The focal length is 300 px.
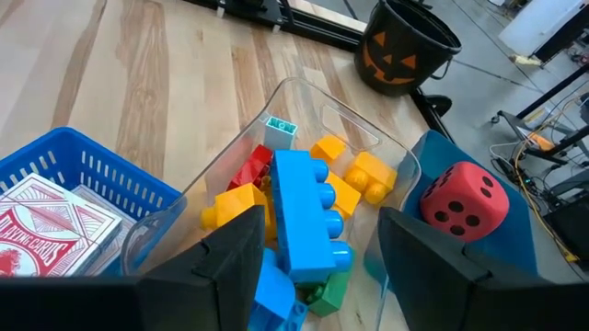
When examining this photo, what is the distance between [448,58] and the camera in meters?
0.539

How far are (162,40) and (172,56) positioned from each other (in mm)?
35

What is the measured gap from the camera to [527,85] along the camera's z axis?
14.846 ft

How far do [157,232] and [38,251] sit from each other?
6.5 centimetres

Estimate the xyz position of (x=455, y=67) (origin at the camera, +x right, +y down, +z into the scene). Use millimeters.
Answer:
(2092, -1309, 3856)

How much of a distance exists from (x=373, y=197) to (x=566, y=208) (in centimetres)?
299.7

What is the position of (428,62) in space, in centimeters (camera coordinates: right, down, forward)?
(24.1, -18.9, 53.4)

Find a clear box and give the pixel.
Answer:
[322, 102]

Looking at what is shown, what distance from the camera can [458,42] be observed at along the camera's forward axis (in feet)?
1.849

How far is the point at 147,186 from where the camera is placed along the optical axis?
0.236 metres

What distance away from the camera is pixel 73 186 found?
25.4 centimetres

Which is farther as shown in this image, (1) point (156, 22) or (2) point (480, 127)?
(2) point (480, 127)

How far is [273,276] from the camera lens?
229 mm

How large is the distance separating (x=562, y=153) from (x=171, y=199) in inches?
155.68

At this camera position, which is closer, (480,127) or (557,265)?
(557,265)

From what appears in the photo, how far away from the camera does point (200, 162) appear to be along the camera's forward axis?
1.086 ft

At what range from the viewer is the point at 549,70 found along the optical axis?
4.575 metres

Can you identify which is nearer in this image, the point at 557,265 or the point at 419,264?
the point at 419,264
